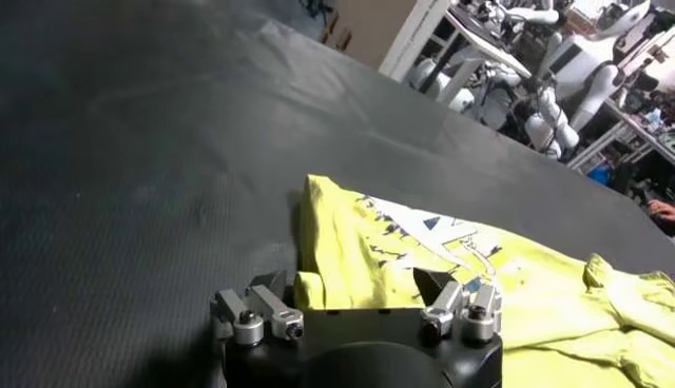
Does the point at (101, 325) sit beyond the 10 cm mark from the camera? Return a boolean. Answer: true
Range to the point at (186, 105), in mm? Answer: 281 mm
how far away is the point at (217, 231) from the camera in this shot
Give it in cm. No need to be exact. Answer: 22 cm
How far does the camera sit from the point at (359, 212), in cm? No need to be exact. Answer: 28 cm
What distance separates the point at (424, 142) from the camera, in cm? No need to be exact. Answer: 45 cm
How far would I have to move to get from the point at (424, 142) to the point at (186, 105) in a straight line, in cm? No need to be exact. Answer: 29 cm
